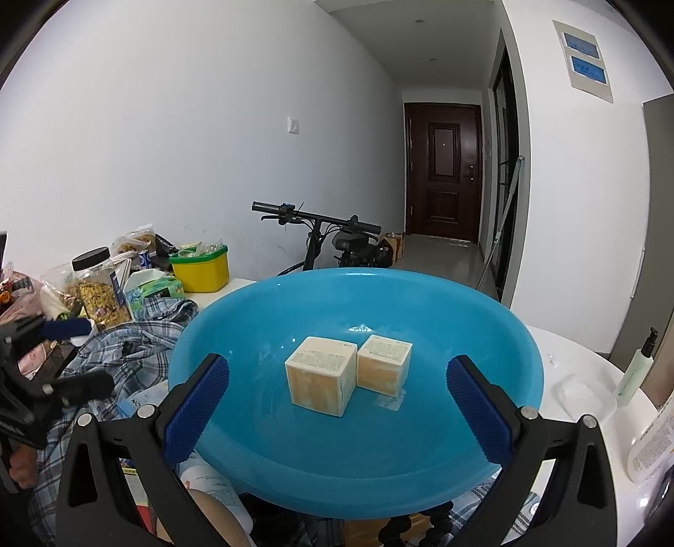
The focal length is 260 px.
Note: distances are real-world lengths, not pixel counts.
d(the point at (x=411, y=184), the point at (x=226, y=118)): 134.6 in
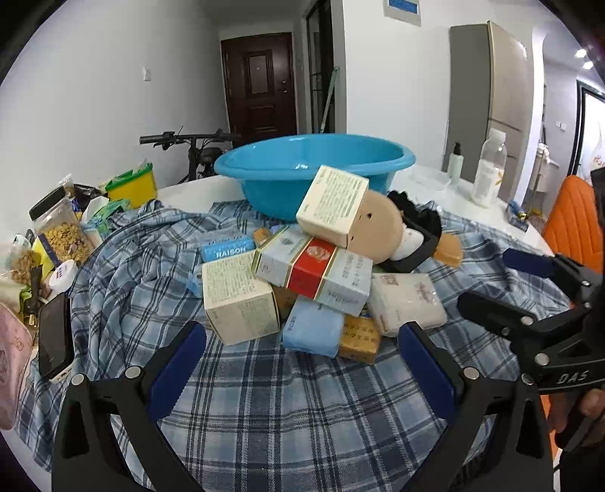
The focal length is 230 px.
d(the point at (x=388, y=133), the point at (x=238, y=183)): 58.6 in
